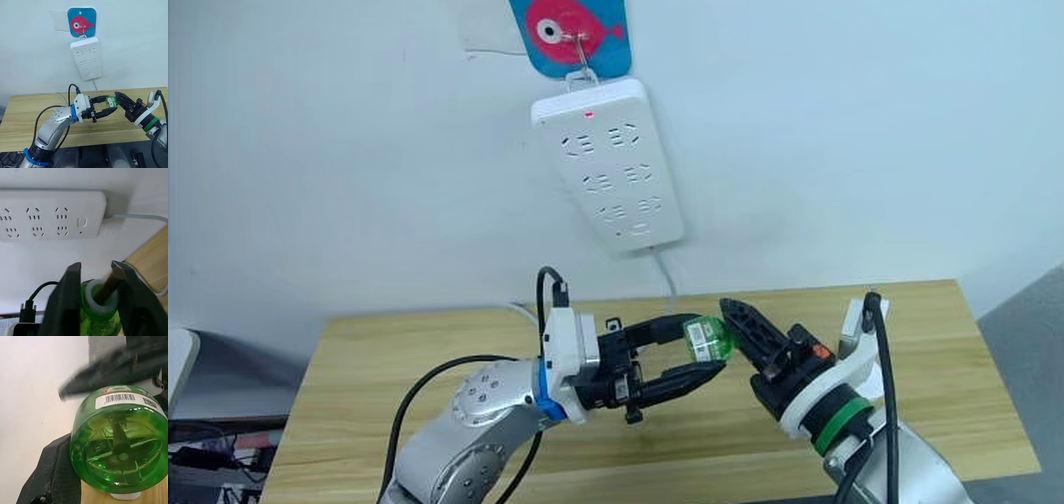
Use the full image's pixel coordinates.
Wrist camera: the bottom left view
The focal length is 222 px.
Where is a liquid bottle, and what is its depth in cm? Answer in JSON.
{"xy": [122, 444], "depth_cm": 9.1}
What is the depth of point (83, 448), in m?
0.09
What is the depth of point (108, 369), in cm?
11.9
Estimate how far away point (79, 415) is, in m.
0.10
